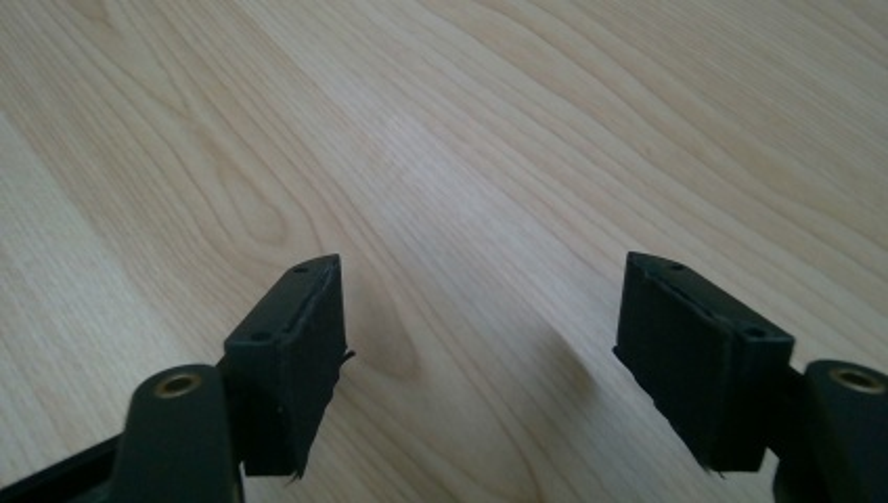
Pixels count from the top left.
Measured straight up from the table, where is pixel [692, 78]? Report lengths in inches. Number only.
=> 0
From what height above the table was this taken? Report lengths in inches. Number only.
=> 4
